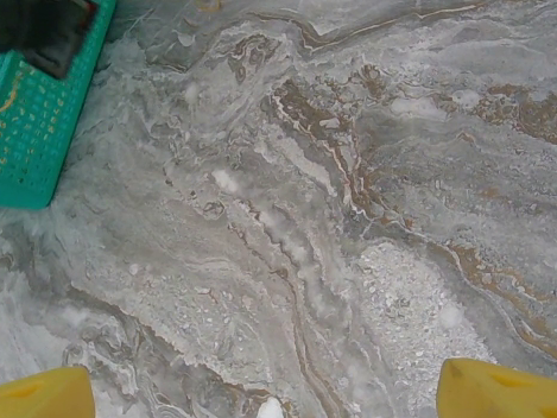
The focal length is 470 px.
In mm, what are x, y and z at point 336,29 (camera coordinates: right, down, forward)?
(46, -142, 368)

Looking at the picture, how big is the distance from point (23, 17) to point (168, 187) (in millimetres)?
170

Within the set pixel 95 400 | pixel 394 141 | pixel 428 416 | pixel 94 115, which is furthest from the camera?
pixel 94 115

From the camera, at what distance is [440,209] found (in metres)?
0.282

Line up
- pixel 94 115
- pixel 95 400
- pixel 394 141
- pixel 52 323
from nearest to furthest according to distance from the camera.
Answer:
pixel 394 141, pixel 95 400, pixel 52 323, pixel 94 115

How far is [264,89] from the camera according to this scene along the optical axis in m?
0.388

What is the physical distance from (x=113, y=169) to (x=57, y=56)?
132 millimetres

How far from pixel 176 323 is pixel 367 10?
28.4 cm

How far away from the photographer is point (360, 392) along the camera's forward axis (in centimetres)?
27.1

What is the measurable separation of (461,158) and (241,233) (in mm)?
162

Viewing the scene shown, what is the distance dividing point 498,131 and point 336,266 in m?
0.127

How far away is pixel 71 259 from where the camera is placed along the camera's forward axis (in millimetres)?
450

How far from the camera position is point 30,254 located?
490 millimetres

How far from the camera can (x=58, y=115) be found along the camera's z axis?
48.9 centimetres

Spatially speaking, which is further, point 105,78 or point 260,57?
point 105,78

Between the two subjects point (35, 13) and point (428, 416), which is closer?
point (428, 416)

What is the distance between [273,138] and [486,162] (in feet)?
0.514

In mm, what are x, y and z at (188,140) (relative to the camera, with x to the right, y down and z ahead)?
(-82, -62, 416)

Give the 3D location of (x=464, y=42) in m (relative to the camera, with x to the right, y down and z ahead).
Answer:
(0.122, -0.110, 0.308)

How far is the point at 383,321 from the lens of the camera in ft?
0.911

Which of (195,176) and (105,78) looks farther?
(105,78)

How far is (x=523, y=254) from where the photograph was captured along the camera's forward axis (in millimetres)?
251

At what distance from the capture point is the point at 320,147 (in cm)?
34.0
